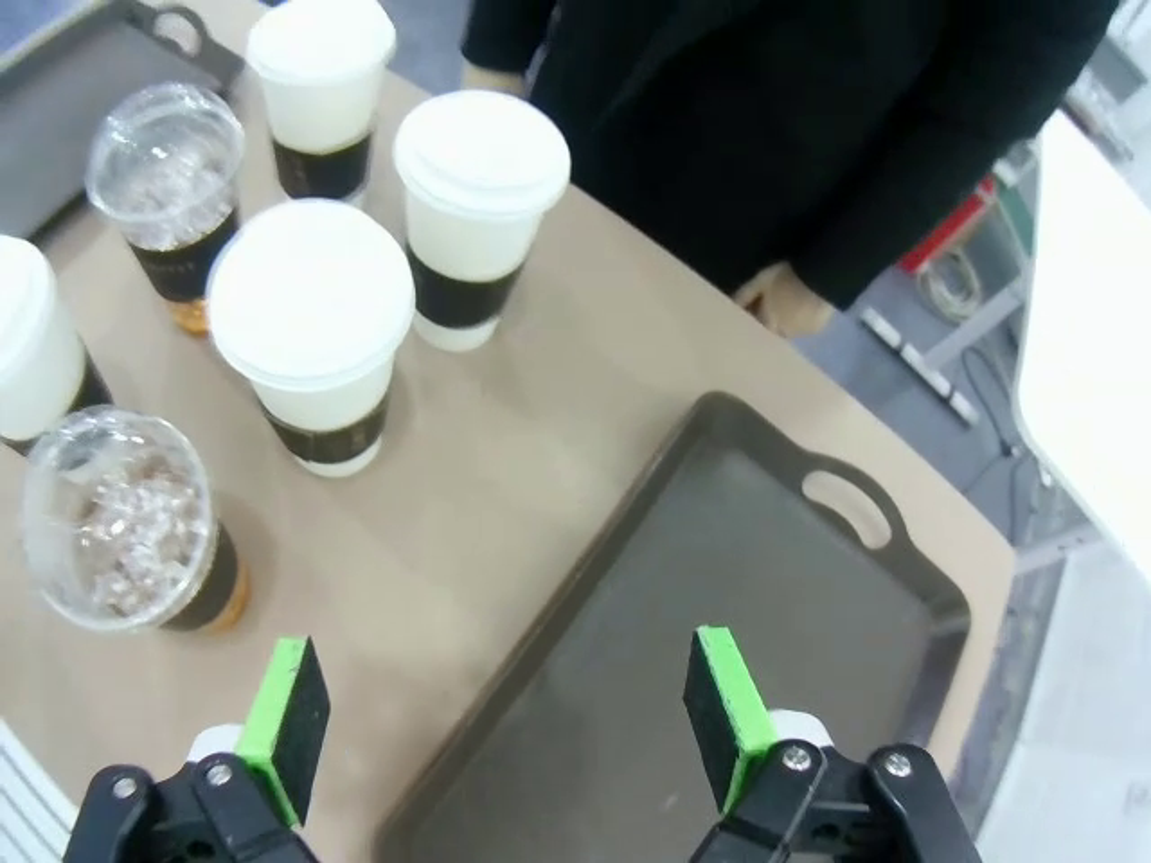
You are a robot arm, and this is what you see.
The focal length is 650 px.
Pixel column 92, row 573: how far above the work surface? About 15.2 cm
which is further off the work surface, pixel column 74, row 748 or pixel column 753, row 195 Pixel column 753, row 195
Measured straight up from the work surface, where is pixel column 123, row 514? About 15.5 cm
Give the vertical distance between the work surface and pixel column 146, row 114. About 16.6 cm
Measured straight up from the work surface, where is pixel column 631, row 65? About 10.2 cm
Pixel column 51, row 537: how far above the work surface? About 14.8 cm
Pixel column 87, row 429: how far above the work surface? About 14.8 cm
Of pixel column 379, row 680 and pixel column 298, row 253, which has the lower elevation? Pixel column 379, row 680
